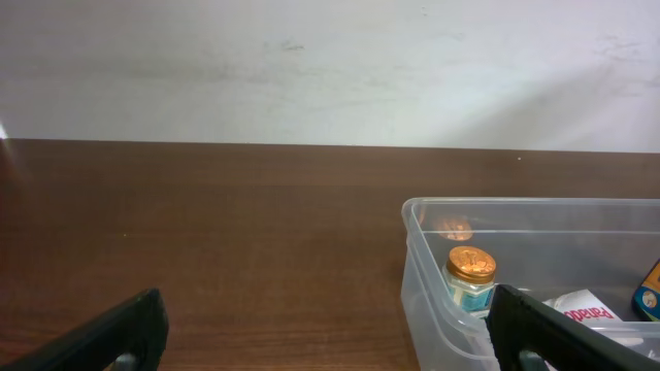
Prompt: The pale wall at pixel (330, 62) is how far from the camera (millimeters)? Reply in plain English.
Response: The distance between the camera and the pale wall at pixel (330, 62) comes out to 561 mm.

Prompt: If you measured from the camera, would the spot at pixel (108, 177) or the jar at pixel (469, 273) be closer? Reply in plain English.
Response: Between the jar at pixel (469, 273) and the spot at pixel (108, 177), the nearer to the camera turns out to be the jar at pixel (469, 273).

Prompt: distance from camera to the spot at pixel (458, 350) (millimeters)? Reply in plain English.
Response: Measured from the camera, the spot at pixel (458, 350) is 204 mm away.

